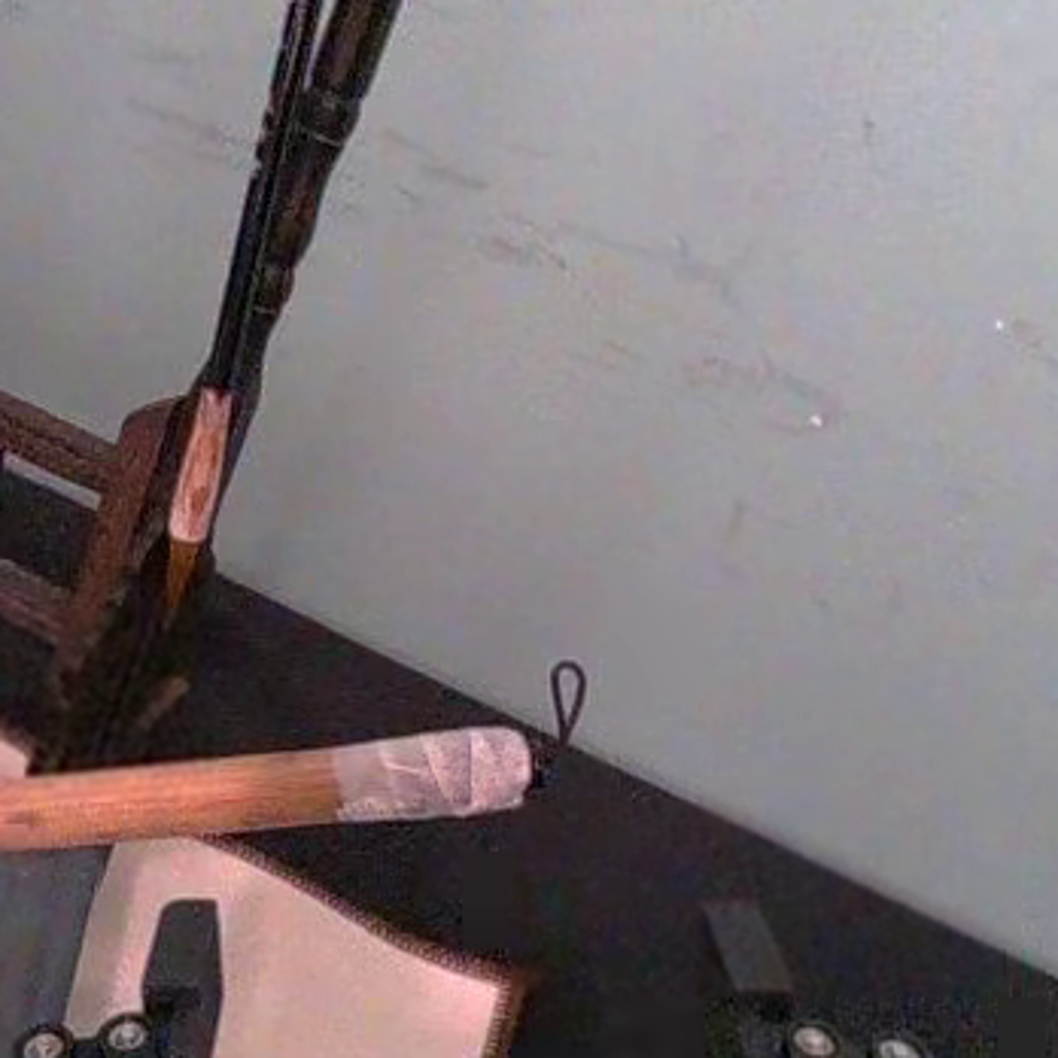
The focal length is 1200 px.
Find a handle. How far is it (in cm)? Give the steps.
Pixel: (436, 773)
Endpoints: (211, 760), (218, 832)
Apparent span = sqrt((218 - 211)^2 + (832 - 760)^2) = 72 px
Physical span ≈ 1.3 cm
Distance from the camera = focal length * physical span / apparent span = 1200 * 1.3 / 72 = 21.7 cm
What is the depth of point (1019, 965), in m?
0.44
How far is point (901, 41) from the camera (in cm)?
36.8
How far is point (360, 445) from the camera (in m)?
0.46
